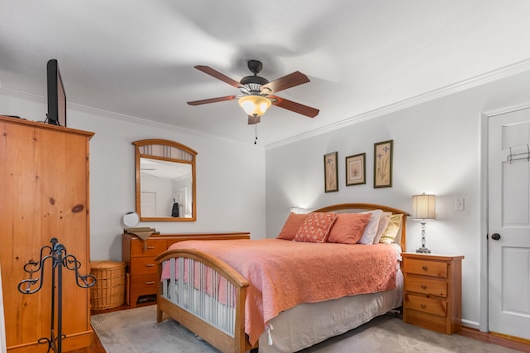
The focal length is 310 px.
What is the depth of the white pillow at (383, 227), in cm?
354.3
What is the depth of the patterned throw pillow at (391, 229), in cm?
354.3
